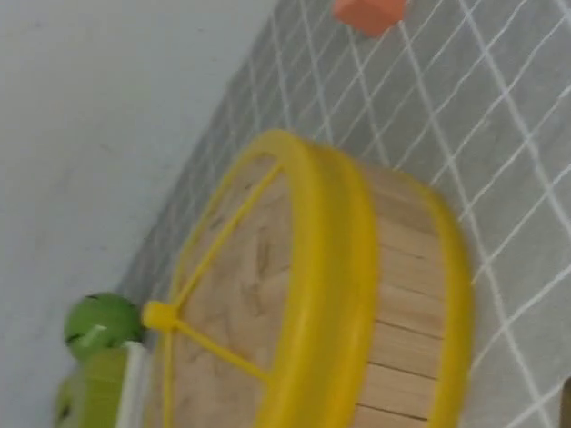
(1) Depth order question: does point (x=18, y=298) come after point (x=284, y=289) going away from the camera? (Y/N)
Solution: Y
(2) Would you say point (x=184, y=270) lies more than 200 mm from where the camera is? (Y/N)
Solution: Y
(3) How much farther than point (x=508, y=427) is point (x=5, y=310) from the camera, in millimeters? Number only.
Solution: 650
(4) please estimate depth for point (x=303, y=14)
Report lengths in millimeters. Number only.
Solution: 740
